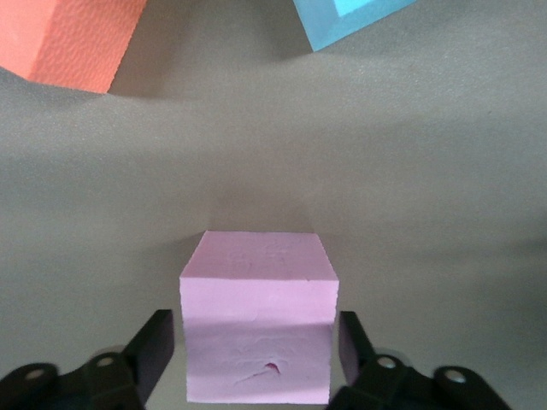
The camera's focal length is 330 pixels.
Suppose a light puff of air blows the orange block at 65,43 slightly toward the camera's left. Do the orange block at 65,43 and the pink block at 259,292 end up closer together or further apart? further apart
Once the image is turned upside down by a half-turn rotation, is the orange block at 65,43 on the left or right of the pink block at 259,292? right
